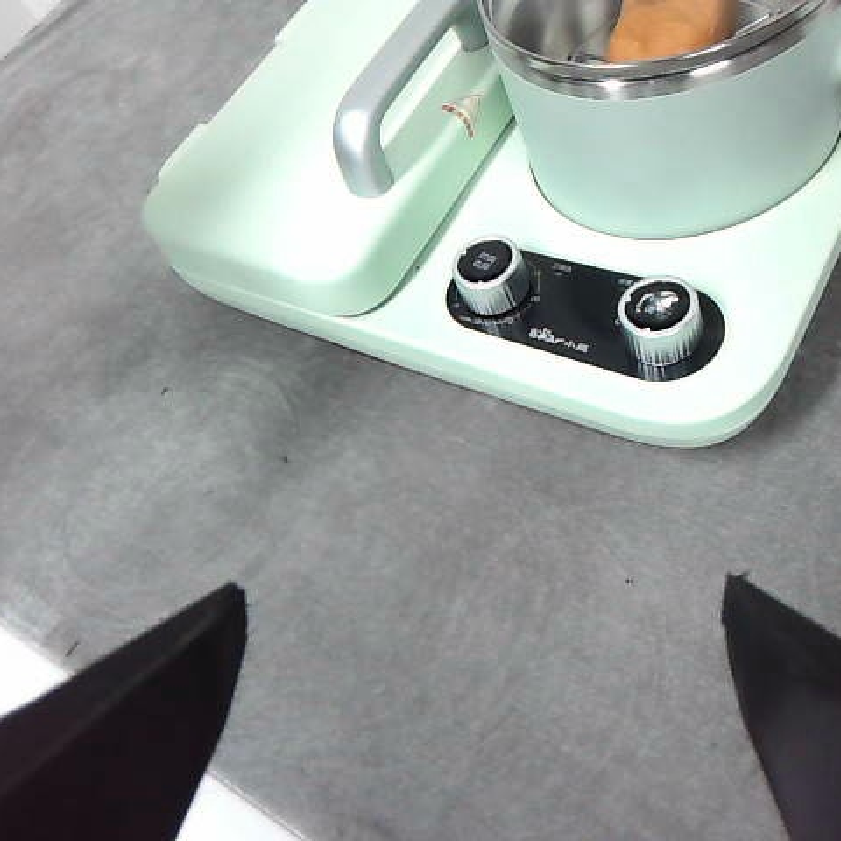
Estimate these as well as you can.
Input: Suppose a straight sweep across the picture passes the orange-brown potato and then the knob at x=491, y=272. Does it end on the left or right side?
Output: Left.
Input: Which side of the orange-brown potato do I nudge, right or left, so it ends up farther from the middle of the image?
Output: Left.
